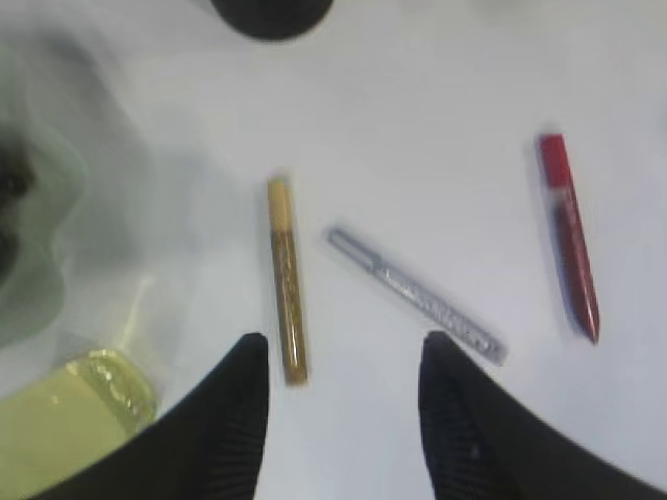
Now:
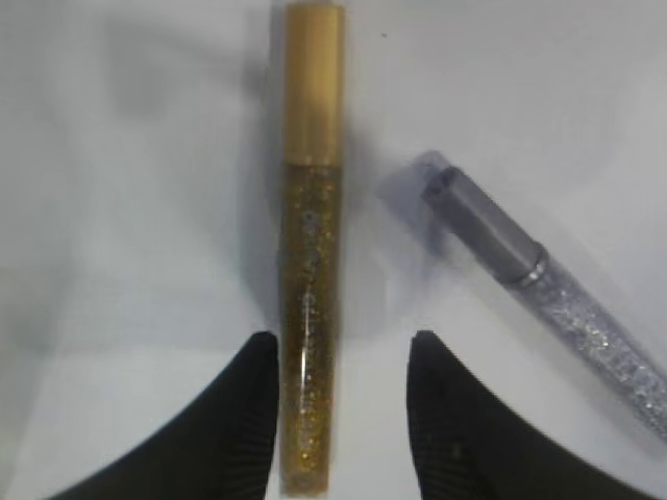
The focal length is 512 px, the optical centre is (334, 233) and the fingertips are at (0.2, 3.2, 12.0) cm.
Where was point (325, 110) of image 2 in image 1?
[283, 218]
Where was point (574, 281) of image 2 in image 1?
[392, 266]
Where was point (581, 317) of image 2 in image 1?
[398, 280]
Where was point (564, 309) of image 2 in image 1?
[388, 276]
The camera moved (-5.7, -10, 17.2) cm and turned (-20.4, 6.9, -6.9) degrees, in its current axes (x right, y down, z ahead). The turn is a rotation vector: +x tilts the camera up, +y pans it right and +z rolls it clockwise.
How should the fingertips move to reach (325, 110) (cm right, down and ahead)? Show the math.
Same point in image 1: (283, 218)
Lens distortion: small
Corrected for the turn = (283, 218) rotated by (20.4, -6.9, 6.9) degrees = (227, 12)
Shift in x = 227 − 325 = -98 px
Pixels from centre = 227 − 334 = -107 px
Depth = (focal length × move right − pixels from centre × move ahead) ÷ shift = (512 × (-5.7) − (-107) × 17.2) ÷ (-98) = (-2918.4 − (-1840.4)) ÷ (-98) = -1078 ÷ (-98) = 11.0 cm
Right of the camera = (x − centre x) × depth ÷ focal length = (325 − 334) × 11.0 ÷ 512 = -0.2 cm
Down from the camera = (y − centre y) × depth ÷ focal length = (110 − 233) × 11.0 ÷ 512 = -2.6 cm
Offset = (right, down, depth) − fingertips = (-0.2, -2.6, 11.0) − (0.2, 3.2, 12.0) = (-0.4, -5.8, -1.0) cm
Would the fingertips close on that exact spot? no
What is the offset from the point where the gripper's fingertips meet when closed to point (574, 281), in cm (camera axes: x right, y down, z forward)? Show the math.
Same point in image 1: (392, 266)
Lens distortion: small
Corrected for the turn = (392, 266) rotated by (20.4, -6.9, 6.9) degrees = (337, 83)
Shift in x = 337 − 574 = -237 px
Pixels from centre = 337 − 334 = 3 px
Depth = (focal length × move right − pixels from centre × move ahead) ÷ shift = (512 × (-5.7) − 3 × 17.2) ÷ (-237) = (-2918.4 − 51.6) ÷ (-237) = -2970 ÷ (-237) = 12.5 cm
Right of the camera = (x − centre x) × depth ÷ focal length = (574 − 334) × 12.5 ÷ 512 = 5.9 cm
Down from the camera = (y − centre y) × depth ÷ focal length = (281 − 233) × 12.5 ÷ 512 = 1.2 cm
Offset = (right, down, depth) − fingertips = (5.9, 1.2, 12.5) − (0.2, 3.2, 12.0) = (5.7, -2.0, 0.5) cm
Would the fingertips close on that exact spot? no
